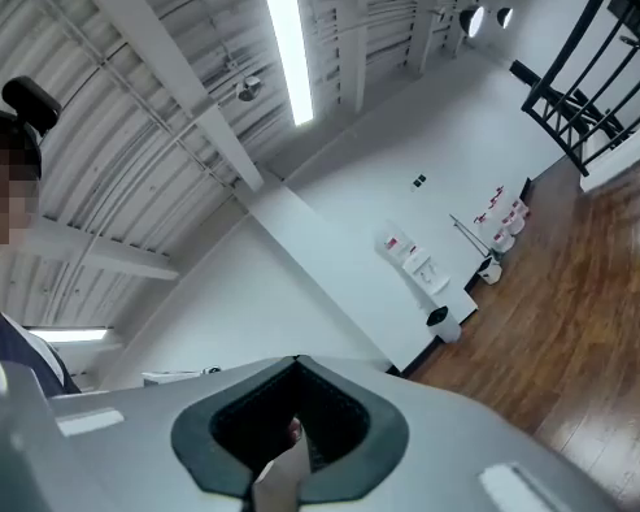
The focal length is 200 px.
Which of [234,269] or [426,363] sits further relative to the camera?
[234,269]

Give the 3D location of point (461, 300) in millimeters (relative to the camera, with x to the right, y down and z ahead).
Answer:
(1360, 416, 1666)

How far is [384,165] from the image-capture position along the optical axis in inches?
95.24

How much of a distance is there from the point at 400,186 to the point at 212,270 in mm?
2608

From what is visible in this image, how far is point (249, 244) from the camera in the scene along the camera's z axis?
231.2cm

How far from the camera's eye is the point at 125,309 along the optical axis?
2038mm

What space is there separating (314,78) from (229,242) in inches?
89.46

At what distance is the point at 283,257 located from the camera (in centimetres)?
225.1

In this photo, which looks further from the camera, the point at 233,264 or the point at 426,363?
the point at 233,264

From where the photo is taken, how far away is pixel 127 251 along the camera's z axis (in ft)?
4.927

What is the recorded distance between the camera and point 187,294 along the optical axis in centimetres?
222.4

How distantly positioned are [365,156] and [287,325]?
2.348 meters

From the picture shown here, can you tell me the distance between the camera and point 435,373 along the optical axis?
140.0 centimetres

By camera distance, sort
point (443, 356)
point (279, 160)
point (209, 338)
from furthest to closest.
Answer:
point (279, 160)
point (209, 338)
point (443, 356)

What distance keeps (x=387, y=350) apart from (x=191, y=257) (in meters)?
2.524

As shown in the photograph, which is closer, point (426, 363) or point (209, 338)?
point (426, 363)

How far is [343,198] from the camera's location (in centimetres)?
237.1

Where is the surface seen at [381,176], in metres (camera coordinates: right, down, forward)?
(0.788, -1.016, 2.392)

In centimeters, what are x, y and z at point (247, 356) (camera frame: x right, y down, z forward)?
(-83.2, 118.0, 203.4)

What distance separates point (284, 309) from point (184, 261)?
4.850ft

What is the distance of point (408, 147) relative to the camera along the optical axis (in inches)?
96.47

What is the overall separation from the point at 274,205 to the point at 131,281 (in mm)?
2146

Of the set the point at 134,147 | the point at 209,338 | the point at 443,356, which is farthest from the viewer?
the point at 209,338
